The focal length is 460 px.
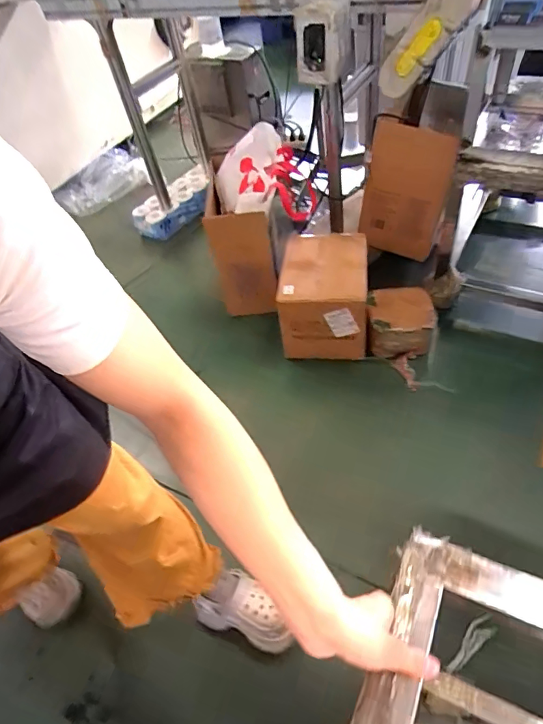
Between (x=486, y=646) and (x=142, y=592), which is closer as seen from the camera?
(x=142, y=592)

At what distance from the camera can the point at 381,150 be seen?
1.478 meters

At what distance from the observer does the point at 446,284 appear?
5.190 ft

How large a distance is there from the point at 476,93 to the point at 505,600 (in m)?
1.626

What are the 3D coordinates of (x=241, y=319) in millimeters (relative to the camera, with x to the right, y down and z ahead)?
(-106, -152, 1650)

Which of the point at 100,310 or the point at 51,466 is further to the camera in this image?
the point at 51,466

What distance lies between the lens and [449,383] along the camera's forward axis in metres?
1.400

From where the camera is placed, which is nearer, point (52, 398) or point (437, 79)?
point (52, 398)

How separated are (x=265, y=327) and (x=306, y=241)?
320 millimetres

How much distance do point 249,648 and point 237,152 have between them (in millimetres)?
1390

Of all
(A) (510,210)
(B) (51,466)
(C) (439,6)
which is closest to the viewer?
(B) (51,466)

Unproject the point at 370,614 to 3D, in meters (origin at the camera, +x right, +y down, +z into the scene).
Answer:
(0.086, 0.219, 0.401)

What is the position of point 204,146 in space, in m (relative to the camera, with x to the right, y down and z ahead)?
(-0.312, -1.009, 2.164)

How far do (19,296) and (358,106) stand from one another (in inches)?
89.73

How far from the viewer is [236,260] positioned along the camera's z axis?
148.1 centimetres

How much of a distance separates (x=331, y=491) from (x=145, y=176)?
6.039ft

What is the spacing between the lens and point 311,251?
4.824ft

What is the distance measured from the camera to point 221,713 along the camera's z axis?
936 millimetres

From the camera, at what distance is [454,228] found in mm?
1576

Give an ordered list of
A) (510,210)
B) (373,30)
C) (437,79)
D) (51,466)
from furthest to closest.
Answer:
1. (510,210)
2. (373,30)
3. (437,79)
4. (51,466)

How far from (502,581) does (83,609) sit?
3.483ft

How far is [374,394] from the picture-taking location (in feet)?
4.727

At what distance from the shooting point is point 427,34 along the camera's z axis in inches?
44.44
